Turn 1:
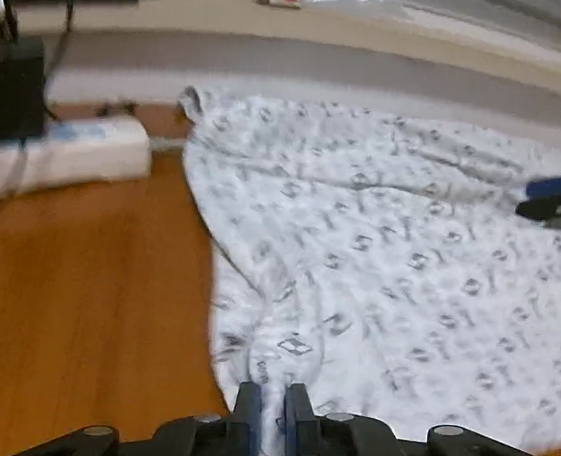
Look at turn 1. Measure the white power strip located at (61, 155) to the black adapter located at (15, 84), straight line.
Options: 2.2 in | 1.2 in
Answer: 2.2 in
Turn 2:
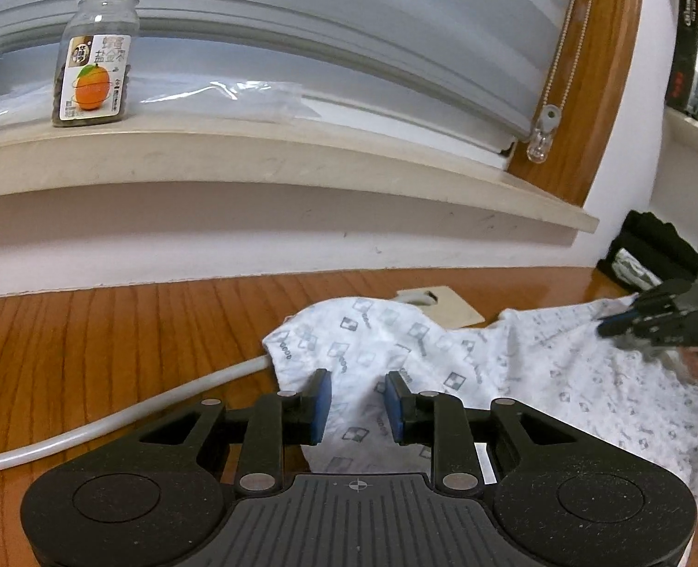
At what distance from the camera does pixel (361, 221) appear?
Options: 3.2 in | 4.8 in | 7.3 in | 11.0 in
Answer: 11.0 in
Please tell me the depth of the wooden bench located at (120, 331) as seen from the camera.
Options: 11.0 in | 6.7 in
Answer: 6.7 in
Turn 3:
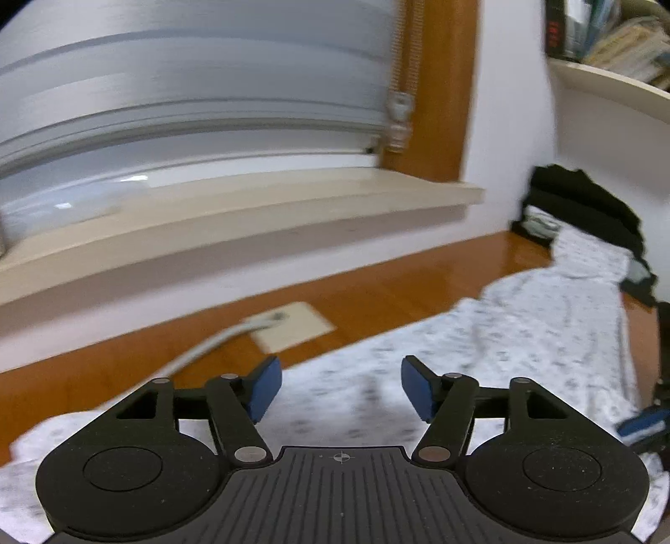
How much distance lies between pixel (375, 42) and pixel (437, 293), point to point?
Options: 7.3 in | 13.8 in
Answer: 13.8 in
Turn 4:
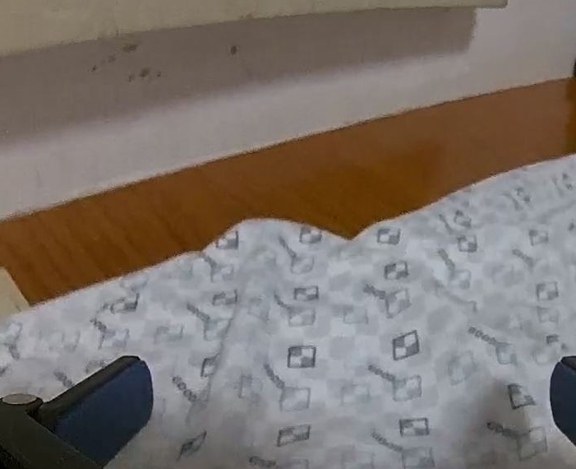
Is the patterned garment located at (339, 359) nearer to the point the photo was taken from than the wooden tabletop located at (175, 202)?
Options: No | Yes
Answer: Yes
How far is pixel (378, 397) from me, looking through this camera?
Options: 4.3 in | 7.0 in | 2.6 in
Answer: 7.0 in
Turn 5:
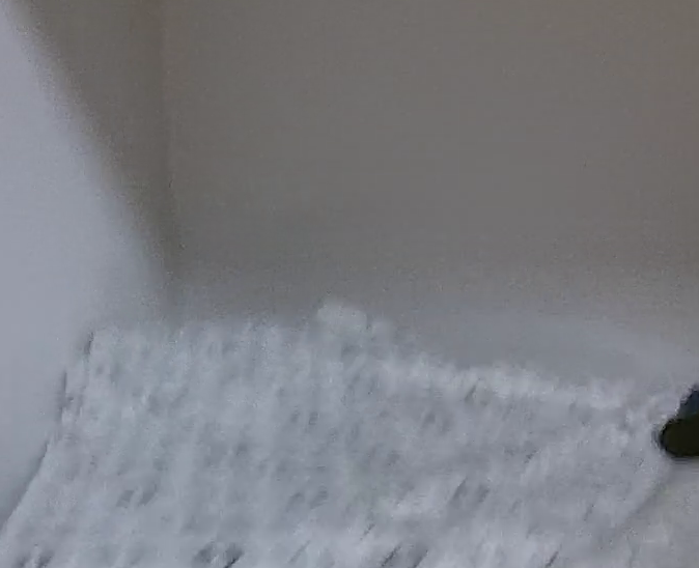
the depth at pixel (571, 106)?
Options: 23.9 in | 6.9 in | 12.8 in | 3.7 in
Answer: 12.8 in
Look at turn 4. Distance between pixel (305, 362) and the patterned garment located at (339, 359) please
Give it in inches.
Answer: 0.4 in
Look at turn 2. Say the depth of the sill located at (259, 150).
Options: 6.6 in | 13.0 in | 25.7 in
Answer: 6.6 in
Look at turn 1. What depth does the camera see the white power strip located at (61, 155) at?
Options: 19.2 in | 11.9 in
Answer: 11.9 in
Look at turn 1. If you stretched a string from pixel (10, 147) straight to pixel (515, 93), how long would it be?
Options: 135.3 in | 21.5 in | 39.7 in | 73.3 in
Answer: 21.5 in
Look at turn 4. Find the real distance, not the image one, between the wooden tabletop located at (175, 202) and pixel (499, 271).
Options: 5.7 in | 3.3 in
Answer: 5.7 in
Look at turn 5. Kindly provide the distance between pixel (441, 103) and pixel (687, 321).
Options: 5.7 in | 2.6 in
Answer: 5.7 in
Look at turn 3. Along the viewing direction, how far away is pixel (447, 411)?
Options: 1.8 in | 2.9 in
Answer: 2.9 in
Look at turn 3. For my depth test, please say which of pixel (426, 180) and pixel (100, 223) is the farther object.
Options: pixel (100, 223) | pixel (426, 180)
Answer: pixel (426, 180)
